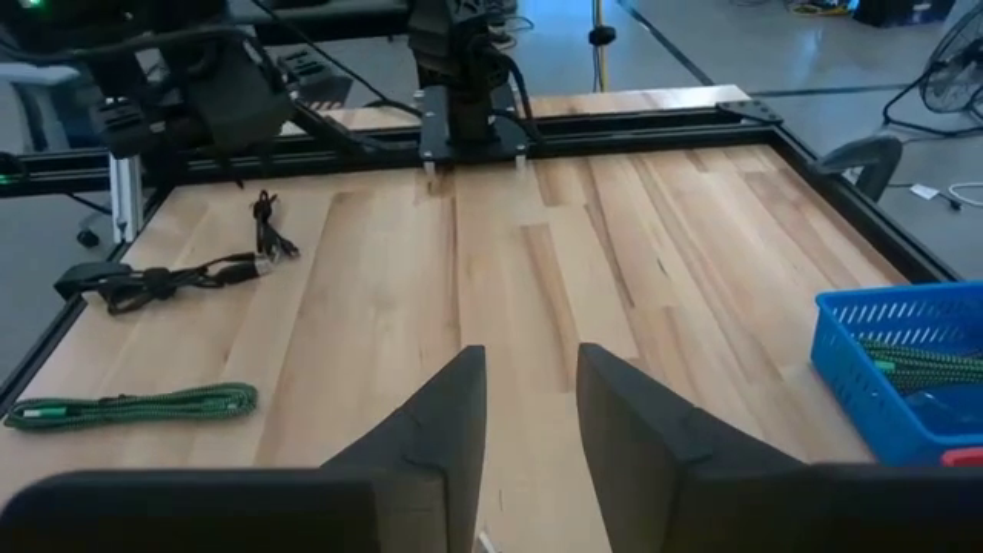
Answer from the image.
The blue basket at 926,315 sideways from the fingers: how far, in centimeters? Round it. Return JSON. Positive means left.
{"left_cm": -30}
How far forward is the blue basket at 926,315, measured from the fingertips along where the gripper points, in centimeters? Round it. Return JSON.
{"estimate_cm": 22}
